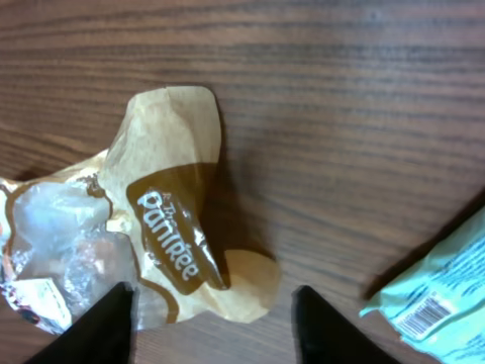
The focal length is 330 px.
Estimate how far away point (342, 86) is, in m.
0.169
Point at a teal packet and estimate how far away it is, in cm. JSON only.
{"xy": [465, 303], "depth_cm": 16.3}
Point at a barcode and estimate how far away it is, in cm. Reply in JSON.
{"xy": [429, 313], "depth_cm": 17.0}
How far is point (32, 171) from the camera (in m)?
0.238
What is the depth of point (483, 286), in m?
0.157
